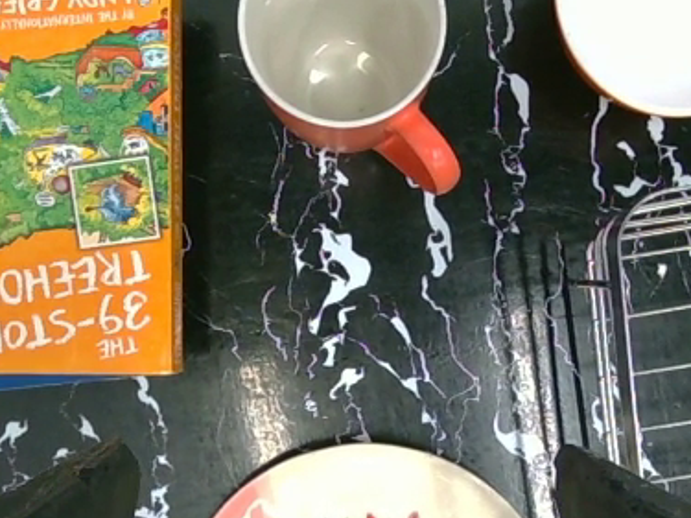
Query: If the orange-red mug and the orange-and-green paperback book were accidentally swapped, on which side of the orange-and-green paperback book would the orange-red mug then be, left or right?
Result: Left
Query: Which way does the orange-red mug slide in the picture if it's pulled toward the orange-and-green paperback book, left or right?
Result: Left
